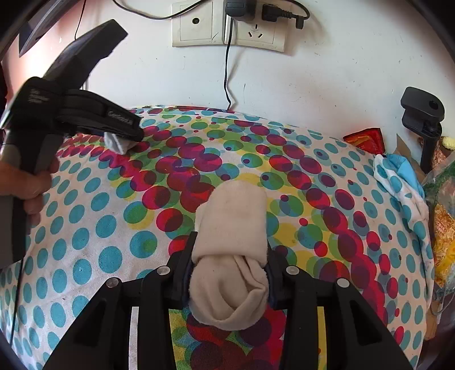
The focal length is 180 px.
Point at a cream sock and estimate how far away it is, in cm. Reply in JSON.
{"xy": [232, 242], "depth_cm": 7.9}
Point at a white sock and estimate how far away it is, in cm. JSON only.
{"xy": [118, 143], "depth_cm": 17.0}
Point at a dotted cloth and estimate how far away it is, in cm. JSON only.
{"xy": [99, 213], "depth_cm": 13.9}
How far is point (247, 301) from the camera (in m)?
0.067
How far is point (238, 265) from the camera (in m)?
0.074
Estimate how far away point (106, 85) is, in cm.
26.0
